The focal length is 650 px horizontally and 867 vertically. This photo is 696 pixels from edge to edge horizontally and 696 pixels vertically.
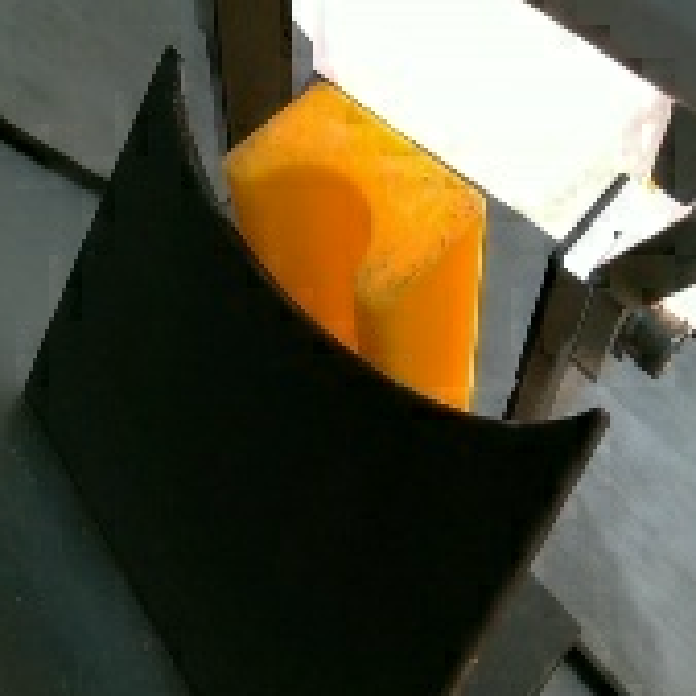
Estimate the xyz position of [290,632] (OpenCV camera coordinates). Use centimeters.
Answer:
(-1.0, 3.8, 11.3)

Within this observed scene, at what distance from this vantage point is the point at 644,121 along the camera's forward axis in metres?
0.543

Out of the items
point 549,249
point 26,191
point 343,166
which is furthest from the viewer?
point 549,249

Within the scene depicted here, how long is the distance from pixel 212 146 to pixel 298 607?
0.403 m

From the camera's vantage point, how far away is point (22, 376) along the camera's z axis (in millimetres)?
167

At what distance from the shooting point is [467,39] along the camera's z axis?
2.073ft

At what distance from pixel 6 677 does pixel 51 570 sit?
2.5 centimetres

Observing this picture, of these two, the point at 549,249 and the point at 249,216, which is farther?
the point at 549,249

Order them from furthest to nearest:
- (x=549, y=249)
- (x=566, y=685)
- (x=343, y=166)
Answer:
(x=549, y=249) → (x=566, y=685) → (x=343, y=166)

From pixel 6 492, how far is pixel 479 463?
0.094 metres

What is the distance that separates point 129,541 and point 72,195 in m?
0.257

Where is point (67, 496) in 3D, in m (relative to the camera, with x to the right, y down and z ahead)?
(-0.063, 0.025, 0.142)

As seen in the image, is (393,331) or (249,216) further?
(249,216)

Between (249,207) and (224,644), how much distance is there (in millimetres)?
66

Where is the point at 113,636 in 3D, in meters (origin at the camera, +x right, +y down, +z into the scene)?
(-0.044, 0.040, 0.116)

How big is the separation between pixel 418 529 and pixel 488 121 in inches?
21.28

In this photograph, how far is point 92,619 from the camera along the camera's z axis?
0.383ft

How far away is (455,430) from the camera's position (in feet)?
0.338

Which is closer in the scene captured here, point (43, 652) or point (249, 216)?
point (43, 652)

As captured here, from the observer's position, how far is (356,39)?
2.270 feet

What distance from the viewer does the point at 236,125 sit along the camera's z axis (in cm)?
14.2

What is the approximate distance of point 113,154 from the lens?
1.297 ft

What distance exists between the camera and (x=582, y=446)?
94 millimetres
